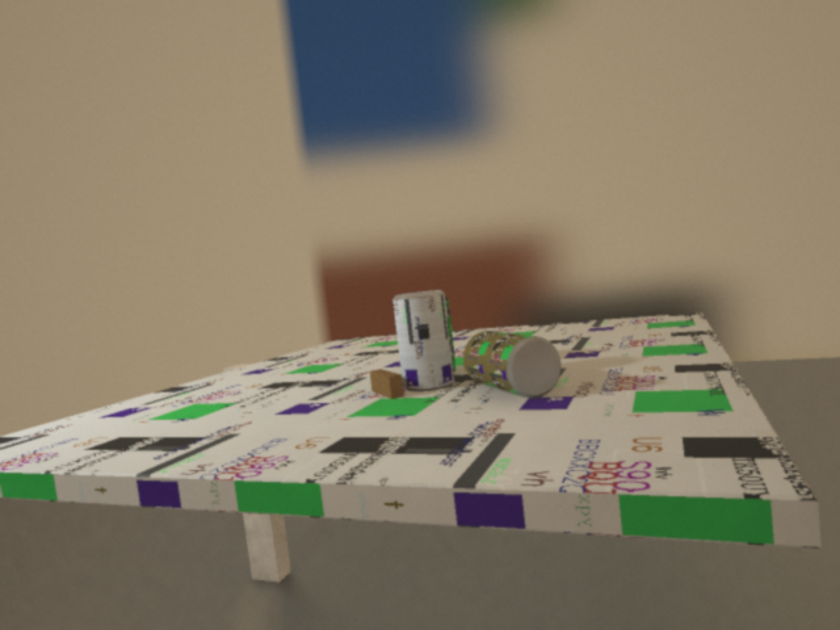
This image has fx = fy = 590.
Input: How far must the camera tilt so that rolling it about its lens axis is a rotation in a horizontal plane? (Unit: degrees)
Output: 86 degrees
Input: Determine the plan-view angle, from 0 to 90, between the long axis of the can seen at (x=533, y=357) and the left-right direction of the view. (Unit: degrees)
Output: 70 degrees
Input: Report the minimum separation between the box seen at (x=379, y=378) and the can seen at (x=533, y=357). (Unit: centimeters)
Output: 7.7 cm
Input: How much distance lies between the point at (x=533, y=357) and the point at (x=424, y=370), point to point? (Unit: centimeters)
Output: 15.7 cm
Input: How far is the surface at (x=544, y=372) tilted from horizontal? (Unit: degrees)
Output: 90 degrees
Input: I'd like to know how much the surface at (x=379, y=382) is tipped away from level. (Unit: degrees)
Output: 89 degrees
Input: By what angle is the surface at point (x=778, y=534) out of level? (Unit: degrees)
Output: 90 degrees
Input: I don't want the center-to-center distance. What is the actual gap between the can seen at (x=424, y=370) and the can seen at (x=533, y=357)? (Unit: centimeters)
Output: 2.4 cm
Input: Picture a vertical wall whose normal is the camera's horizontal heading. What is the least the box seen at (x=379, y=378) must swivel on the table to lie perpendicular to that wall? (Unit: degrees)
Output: 24 degrees
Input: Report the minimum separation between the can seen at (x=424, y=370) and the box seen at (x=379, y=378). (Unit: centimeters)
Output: 1.5 cm
